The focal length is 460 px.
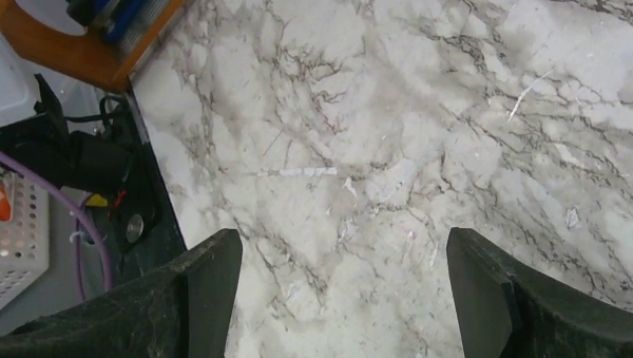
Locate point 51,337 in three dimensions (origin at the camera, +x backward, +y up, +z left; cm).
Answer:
(-6.8, -2.2, 3.7)

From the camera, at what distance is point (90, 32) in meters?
0.646

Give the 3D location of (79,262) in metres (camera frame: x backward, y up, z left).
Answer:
(-0.577, -0.100, 0.281)

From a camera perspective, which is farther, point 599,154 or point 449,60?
point 449,60

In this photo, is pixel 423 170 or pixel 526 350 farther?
pixel 423 170

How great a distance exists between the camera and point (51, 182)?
49.0 cm

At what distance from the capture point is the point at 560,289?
8.7cm

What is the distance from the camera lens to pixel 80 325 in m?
0.076

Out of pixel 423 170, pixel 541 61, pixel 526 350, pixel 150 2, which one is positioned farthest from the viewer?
pixel 150 2

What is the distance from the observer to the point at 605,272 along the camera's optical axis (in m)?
0.221

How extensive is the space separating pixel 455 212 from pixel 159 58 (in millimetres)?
447

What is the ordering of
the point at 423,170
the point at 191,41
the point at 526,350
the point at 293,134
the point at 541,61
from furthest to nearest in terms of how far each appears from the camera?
the point at 191,41
the point at 293,134
the point at 423,170
the point at 541,61
the point at 526,350

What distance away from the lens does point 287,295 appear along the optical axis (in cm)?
35.7

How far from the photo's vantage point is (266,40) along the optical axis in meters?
0.457

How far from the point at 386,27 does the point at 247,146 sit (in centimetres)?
16.7

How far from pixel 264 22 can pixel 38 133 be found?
0.237 m

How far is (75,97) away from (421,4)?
1.888 ft

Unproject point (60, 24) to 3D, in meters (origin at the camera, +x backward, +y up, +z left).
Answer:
(-0.619, 0.197, 0.325)

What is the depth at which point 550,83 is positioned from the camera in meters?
0.263

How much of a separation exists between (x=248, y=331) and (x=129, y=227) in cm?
21.5

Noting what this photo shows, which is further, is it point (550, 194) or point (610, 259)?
point (550, 194)

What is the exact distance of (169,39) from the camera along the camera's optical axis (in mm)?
584

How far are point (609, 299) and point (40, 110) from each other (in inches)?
18.80
